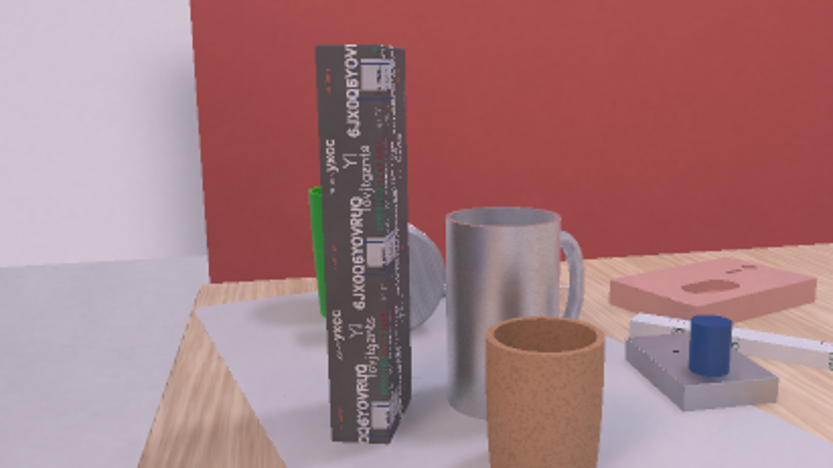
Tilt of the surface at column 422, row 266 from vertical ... 0 deg
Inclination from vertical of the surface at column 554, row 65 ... 0 deg
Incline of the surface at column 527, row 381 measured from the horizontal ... 90 deg
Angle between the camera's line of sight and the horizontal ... 12 deg
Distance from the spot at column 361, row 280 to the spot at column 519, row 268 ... 8.5 cm
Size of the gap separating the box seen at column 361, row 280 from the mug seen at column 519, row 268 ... 2.1 cm
